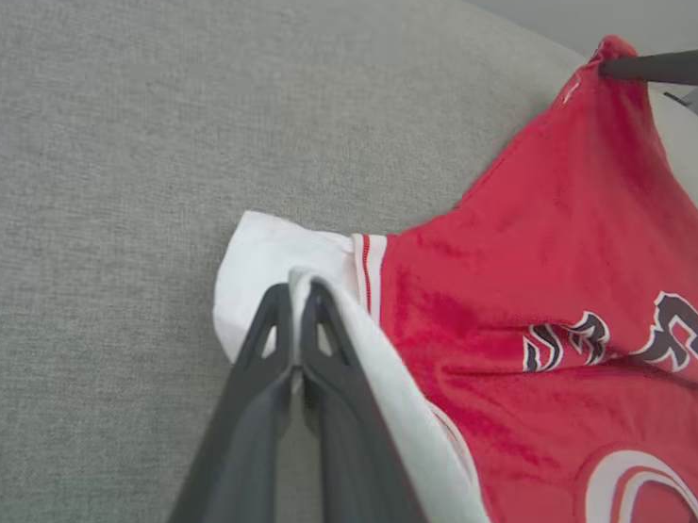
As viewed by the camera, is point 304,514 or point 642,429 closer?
point 304,514

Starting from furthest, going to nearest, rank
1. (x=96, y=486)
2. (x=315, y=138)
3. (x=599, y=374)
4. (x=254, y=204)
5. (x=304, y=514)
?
(x=599, y=374), (x=315, y=138), (x=254, y=204), (x=304, y=514), (x=96, y=486)

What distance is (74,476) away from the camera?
0.432ft

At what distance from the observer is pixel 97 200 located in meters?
0.164

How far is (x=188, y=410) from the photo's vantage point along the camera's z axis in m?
0.156

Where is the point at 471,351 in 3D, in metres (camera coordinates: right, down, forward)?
(0.054, 0.041, 0.218)

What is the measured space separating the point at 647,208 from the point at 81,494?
384 millimetres

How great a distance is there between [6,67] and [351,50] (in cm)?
18.7

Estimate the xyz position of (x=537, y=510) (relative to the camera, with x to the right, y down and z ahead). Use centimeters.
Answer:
(7.9, 10.6, 20.5)

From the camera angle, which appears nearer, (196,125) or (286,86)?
(196,125)

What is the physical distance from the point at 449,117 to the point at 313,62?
3.71 inches

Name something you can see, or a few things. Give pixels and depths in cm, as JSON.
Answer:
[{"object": "garment", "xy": [556, 255], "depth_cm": 28.2}]

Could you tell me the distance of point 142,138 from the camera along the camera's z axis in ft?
0.604

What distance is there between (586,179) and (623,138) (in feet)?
0.200

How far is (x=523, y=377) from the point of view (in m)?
0.238

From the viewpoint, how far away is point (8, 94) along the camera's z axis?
162 mm

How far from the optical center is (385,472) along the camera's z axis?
0.210 feet

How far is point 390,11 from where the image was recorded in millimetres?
331
